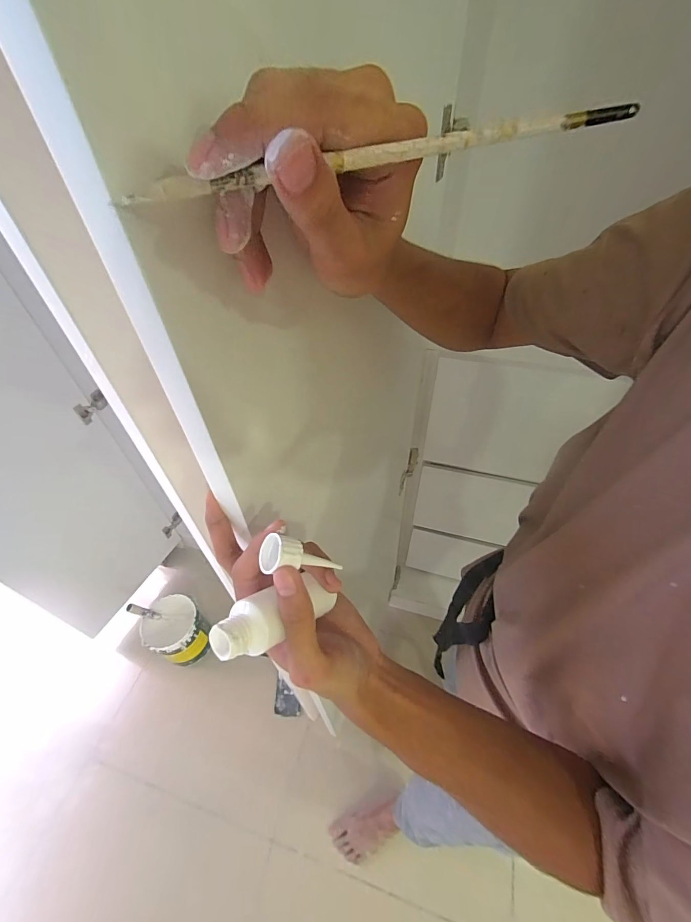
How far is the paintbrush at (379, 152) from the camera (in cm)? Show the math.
Opposite edges: (120, 198), (635, 115)
Real size parallel to the image plane ≈ 19.1 cm
Apparent size = √((635 − 120)² + (198 − 115)²) = 522 px
Focal length ≈ 370 px
Distance = focal length × real size / apparent size = 370 × 19.1 / 522 = 13.5 cm
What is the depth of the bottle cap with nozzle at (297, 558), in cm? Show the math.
Opposite edges: (261, 571), (342, 566)
Real size parallel to the image plane ≈ 5.0 cm
Apparent size = √((342 − 261)² + (571 − 566)²) = 81 px
Distance = focal length × real size / apparent size = 370 × 5.0 / 81 = 22.8 cm
